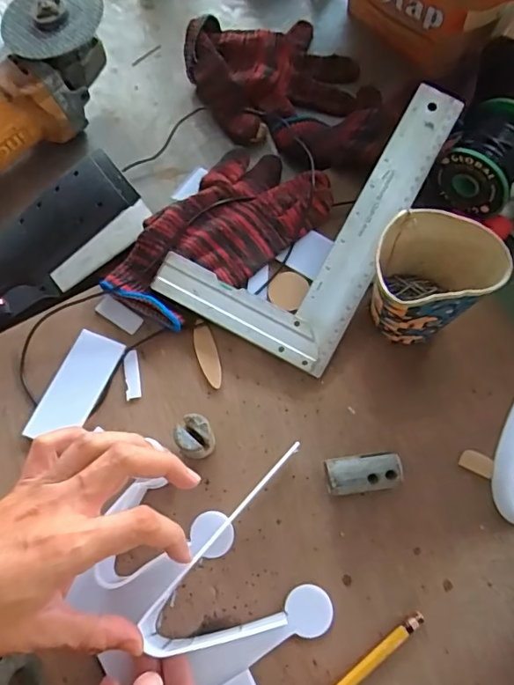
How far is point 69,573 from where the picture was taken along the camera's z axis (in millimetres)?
269

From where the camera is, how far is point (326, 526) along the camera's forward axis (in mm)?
361

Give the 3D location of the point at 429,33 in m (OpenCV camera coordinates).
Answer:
(0.159, -0.284, 0.467)

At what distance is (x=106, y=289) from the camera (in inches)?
16.09

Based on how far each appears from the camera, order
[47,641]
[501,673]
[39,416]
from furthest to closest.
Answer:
[39,416] > [501,673] > [47,641]

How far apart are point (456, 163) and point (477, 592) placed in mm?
322

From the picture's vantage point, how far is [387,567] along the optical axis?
35.2 centimetres

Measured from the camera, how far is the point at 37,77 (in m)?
0.426

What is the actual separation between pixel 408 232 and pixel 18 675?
44.52 inches

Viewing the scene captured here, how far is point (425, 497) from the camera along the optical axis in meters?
0.364

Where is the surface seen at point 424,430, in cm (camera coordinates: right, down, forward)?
(12.5, 6.6, 37.9)

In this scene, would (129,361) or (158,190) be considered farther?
(158,190)

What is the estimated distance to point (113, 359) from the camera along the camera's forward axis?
1.310 ft

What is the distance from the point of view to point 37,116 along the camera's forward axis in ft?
1.448

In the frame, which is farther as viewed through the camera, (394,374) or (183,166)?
(183,166)

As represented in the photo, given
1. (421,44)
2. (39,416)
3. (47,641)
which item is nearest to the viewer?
(47,641)

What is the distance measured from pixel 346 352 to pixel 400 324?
0.180 feet

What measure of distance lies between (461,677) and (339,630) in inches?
3.23

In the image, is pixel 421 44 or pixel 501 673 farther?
pixel 421 44

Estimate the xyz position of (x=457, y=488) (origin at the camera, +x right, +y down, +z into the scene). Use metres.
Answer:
(0.144, 0.104, 0.365)

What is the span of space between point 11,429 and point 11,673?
0.896 meters

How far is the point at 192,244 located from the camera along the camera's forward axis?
1.387 ft

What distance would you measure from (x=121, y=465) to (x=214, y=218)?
8.88 inches
